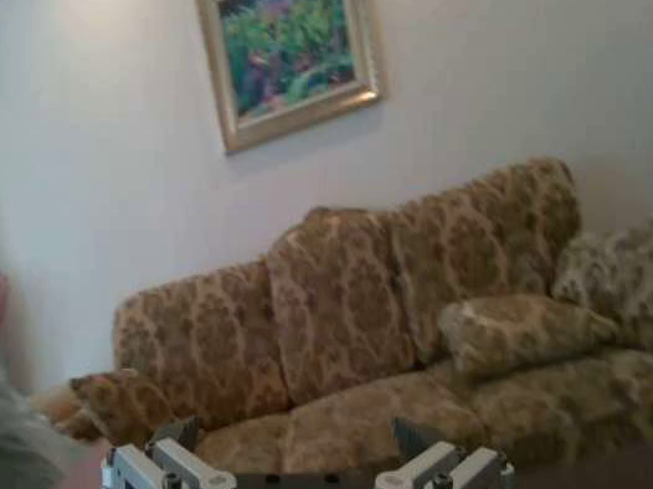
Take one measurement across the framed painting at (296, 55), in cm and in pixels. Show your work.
Real size ≈ 79.0 cm
Opposite edges: (211, 72), (374, 41)
Size in pixels = √((374 - 211)² + (72 - 41)²) = 166 px
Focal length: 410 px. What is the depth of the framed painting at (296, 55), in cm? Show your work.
Depth = focal length · real size / size in pixels = 410 · 79.0 / 166 = 195.1 cm
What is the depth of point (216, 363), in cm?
171.4
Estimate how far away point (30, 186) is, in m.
2.12
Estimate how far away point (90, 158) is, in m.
2.08
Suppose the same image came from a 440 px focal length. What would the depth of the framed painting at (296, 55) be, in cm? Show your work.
Depth = focal length · real size / size in pixels = 440 · 79.0 / 166 = 209.4 cm
